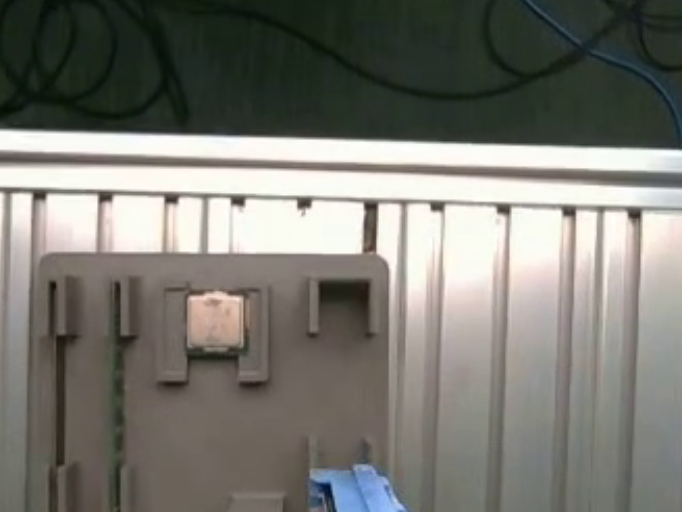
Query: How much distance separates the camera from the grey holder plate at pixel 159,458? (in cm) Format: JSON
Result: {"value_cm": 47.2}
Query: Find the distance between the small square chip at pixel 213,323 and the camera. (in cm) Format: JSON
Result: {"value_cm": 47.0}
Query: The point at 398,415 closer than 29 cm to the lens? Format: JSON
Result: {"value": false}
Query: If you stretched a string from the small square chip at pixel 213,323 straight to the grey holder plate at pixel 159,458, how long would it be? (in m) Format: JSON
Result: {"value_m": 0.087}
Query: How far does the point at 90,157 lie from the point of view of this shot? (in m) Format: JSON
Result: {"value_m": 0.499}
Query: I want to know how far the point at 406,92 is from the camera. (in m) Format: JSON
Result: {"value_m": 1.357}
